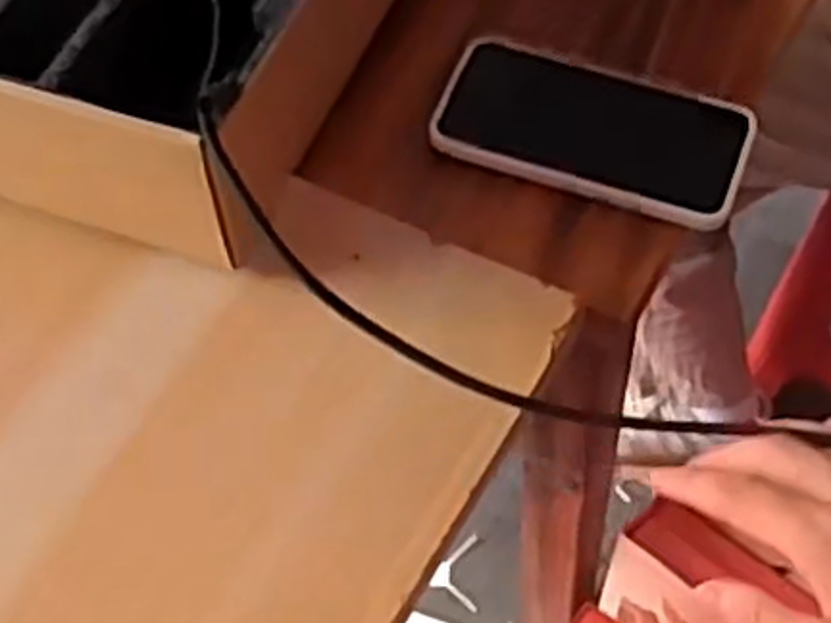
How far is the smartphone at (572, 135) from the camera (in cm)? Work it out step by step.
Edge pixels: (444, 89), (743, 175)
True size across the line of sight ≈ 15.7 cm
Size in pixels = √((743 - 444)² + (175 - 89)²) = 311 px
Focal length ≈ 1160 px
Depth = focal length · true size / size in pixels = 1160 · 15.7 / 311 = 58.6 cm
